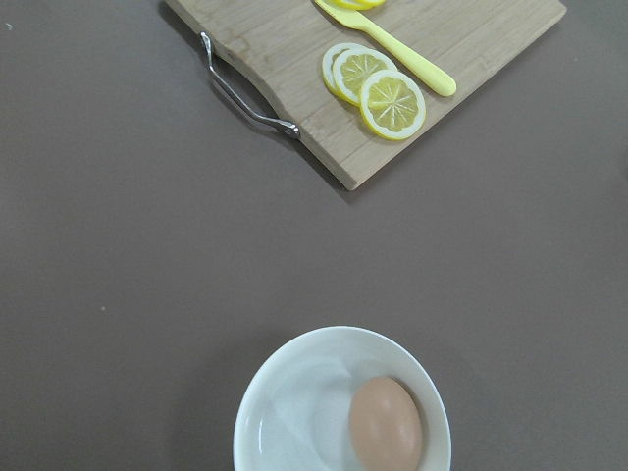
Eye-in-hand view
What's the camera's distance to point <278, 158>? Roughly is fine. 35 cm
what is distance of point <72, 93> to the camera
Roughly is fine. 34 cm
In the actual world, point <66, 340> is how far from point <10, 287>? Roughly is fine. 5 cm
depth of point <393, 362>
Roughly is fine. 28 cm
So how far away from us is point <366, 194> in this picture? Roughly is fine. 36 cm
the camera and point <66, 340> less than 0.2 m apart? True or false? false
